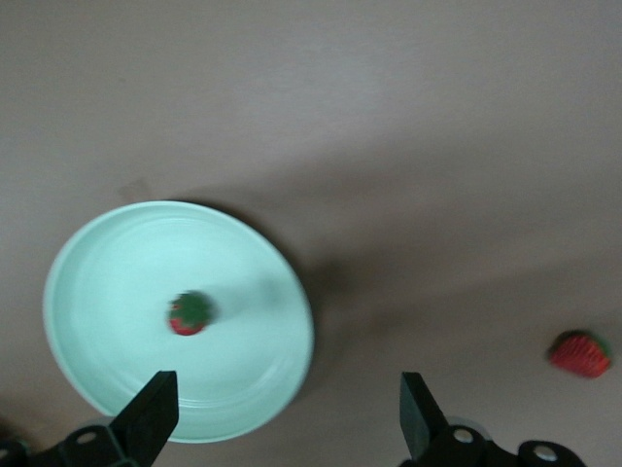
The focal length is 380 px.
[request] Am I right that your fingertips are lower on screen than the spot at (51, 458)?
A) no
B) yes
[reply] A)
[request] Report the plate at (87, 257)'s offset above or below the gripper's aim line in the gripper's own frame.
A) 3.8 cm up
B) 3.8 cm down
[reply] A)
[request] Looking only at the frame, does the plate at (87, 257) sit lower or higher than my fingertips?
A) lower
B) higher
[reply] B)
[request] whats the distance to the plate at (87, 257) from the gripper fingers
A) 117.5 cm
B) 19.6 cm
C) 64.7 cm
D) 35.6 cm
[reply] B)
